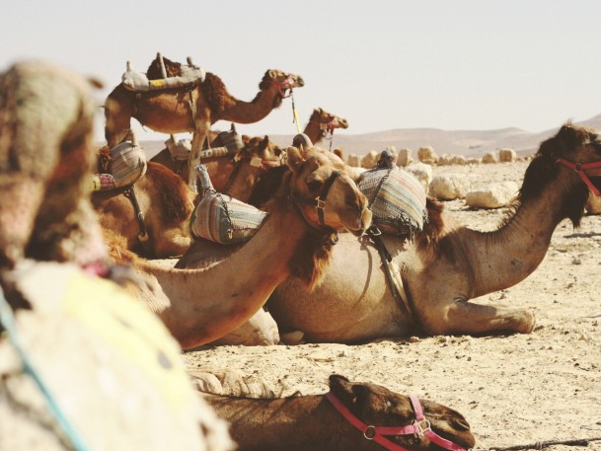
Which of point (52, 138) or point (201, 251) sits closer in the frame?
point (52, 138)

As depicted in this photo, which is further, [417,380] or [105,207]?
[105,207]

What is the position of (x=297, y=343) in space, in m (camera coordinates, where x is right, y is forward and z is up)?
(-0.02, 7.63, -0.95)

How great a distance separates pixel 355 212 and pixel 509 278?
3653mm

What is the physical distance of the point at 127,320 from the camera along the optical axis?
5.33 ft

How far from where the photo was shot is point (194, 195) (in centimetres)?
1149

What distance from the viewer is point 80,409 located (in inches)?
55.1

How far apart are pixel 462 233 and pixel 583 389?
2441 mm

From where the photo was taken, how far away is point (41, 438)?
4.44 feet

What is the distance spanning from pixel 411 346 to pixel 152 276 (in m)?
3.21

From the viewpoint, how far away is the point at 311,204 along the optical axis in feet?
17.4

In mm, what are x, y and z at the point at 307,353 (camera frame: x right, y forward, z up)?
(53, 7230, -973)

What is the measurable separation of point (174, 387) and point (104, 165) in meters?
8.92

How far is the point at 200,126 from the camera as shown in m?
14.3

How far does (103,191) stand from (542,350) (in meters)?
5.02

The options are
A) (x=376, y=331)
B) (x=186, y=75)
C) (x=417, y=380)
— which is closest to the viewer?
(x=417, y=380)

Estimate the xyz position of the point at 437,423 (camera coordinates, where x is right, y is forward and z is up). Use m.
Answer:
(0.67, 4.65, -0.97)

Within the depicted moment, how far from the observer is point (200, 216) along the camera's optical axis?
7014mm

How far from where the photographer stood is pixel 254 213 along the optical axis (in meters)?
6.91

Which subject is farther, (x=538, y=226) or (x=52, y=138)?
(x=538, y=226)

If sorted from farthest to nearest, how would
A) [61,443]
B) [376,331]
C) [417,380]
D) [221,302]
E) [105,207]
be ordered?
[105,207] > [376,331] > [417,380] > [221,302] > [61,443]

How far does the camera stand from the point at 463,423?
4.75 m

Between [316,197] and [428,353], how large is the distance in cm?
247
